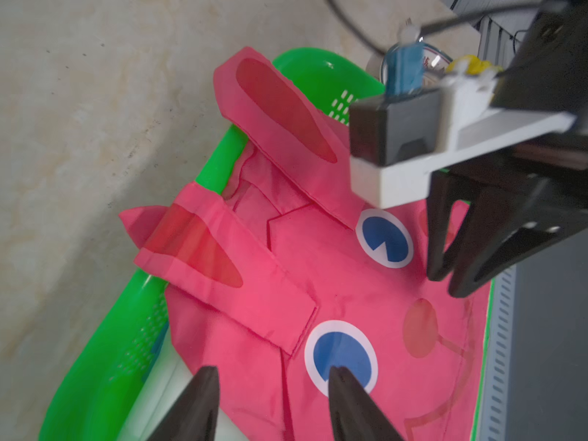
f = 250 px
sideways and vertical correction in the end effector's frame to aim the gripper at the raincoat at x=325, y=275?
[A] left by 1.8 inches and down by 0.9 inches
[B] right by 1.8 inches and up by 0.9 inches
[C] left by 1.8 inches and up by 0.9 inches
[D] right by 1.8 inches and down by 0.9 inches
D
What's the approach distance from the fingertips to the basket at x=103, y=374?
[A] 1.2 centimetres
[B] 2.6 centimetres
B
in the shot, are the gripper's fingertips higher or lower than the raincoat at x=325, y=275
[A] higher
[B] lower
B
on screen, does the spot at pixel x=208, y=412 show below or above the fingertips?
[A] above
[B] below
B
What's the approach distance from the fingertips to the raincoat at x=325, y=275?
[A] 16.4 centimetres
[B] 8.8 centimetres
B
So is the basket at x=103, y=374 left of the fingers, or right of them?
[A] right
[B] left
B
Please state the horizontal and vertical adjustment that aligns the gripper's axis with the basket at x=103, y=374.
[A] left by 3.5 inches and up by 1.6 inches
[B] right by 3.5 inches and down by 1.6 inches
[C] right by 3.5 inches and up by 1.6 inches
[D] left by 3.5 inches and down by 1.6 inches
D
